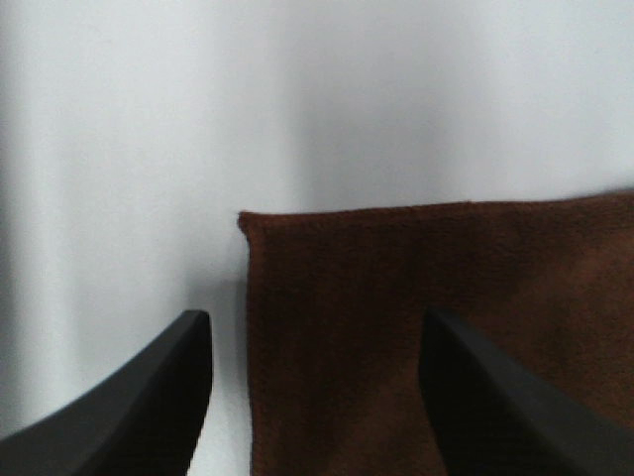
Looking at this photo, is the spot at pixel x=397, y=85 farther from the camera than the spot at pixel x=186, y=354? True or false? True.
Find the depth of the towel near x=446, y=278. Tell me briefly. Around 6.1 inches.
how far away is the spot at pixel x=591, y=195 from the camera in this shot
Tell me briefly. The spot at pixel x=591, y=195 sits about 6.3 inches away.
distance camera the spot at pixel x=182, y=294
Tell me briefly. It's 6.0 inches away.
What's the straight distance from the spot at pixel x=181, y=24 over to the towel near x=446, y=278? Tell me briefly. I'd say 4.6 inches.
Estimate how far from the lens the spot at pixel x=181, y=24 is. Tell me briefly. The camera is 6.1 inches from the spot at pixel x=181, y=24.
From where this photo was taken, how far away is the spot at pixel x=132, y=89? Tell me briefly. About 6.1 inches from the camera.
